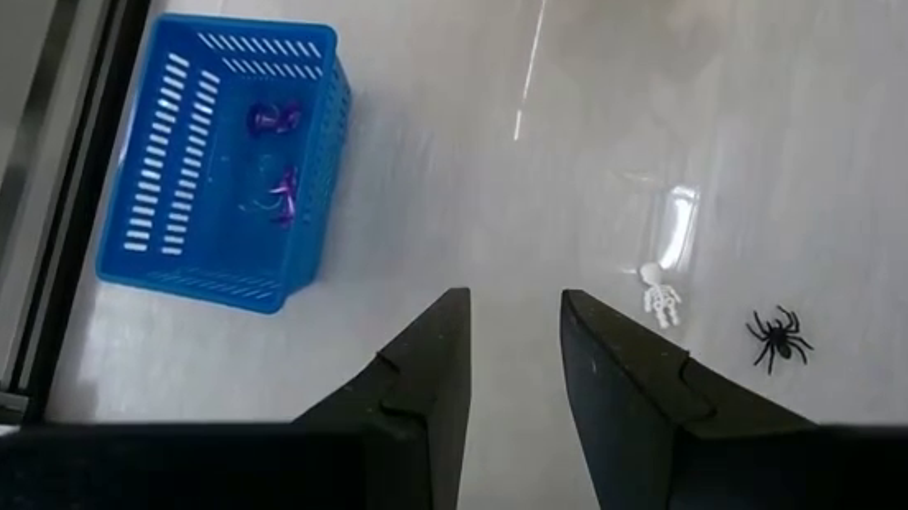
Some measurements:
Is my hand nearer to the white skeleton or to the blue basket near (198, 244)?
Answer: the white skeleton
find the forward offset of the black toy spider from the fingertips along the gripper's pointing direction
Answer: about 5.5in
Gripper needs to go left or right to reach the black toy spider?
Answer: right
